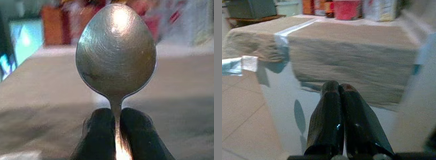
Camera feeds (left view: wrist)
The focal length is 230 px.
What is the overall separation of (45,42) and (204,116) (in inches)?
21.35

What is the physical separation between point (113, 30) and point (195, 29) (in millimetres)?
559

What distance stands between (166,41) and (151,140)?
0.65m

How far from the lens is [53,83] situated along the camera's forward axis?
406 millimetres

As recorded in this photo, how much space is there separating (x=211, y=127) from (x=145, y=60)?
0.867 feet

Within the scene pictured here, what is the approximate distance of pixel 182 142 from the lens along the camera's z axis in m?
0.34

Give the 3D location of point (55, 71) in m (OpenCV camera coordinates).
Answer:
(-0.104, -0.016, 0.475)

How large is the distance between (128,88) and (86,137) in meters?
0.05

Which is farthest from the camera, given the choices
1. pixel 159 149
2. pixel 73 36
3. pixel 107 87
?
pixel 73 36

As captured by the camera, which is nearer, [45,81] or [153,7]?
[45,81]

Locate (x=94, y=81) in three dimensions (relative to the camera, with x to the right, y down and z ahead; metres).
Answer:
(-0.007, 0.001, 0.121)

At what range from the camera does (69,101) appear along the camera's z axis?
0.33 m

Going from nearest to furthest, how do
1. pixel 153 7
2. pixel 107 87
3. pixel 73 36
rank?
pixel 107 87 < pixel 153 7 < pixel 73 36

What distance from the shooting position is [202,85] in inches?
14.64

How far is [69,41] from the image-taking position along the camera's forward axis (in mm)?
725

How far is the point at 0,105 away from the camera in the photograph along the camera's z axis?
1.057 ft

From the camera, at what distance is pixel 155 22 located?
1.995 feet

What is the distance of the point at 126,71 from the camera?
4.70 inches

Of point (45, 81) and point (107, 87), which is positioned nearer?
point (107, 87)

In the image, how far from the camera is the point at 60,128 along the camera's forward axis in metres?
0.32

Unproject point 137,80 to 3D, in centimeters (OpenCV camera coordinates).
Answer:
(1.5, 0.0, 11.9)

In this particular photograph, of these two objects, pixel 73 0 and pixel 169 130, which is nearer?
pixel 169 130

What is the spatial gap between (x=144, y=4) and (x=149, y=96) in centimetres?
32.7
